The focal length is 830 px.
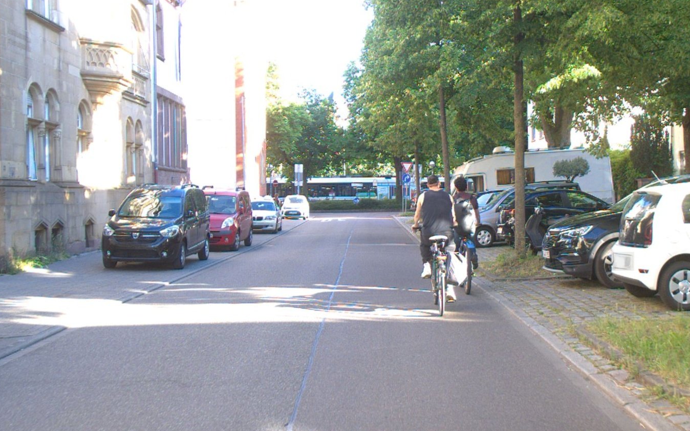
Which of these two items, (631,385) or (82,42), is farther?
(82,42)

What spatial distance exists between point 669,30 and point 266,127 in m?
47.7

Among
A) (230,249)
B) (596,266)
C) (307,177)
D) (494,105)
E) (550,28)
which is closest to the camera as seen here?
(596,266)

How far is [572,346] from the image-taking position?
8.14 meters

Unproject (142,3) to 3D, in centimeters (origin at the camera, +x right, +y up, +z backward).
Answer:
(-694, 695, -2864)

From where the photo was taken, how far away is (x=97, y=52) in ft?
72.9

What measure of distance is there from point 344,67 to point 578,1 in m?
60.8

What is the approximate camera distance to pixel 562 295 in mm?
11601

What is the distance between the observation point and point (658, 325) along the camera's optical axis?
8.44 meters

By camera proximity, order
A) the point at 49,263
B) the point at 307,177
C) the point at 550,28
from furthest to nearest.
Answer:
1. the point at 307,177
2. the point at 49,263
3. the point at 550,28

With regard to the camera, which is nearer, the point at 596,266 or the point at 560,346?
the point at 560,346

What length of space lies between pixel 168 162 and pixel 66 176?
471 inches

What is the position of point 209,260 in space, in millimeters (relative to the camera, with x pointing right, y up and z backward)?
(-3355, -1073, -20777)

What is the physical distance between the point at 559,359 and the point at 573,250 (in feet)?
16.5

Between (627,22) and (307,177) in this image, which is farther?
(307,177)

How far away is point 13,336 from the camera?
31.2ft

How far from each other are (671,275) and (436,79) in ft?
56.4

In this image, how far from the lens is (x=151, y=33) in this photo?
29.8 metres

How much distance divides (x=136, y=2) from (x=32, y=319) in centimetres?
1924

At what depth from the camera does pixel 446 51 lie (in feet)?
86.0

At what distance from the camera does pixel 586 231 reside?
1243 centimetres

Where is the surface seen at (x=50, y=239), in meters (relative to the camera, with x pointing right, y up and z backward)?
(-6.75, -0.53, -19.43)

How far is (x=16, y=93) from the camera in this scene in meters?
17.8
